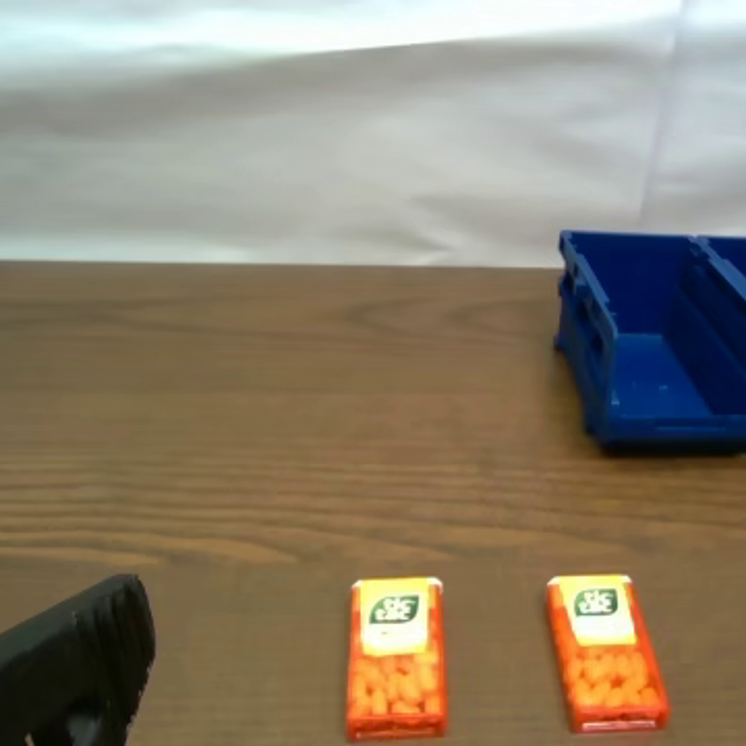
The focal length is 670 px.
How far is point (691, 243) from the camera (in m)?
0.46
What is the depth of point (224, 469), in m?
0.37
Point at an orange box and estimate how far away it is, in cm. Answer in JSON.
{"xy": [604, 643], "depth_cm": 27.2}
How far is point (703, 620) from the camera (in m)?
0.30
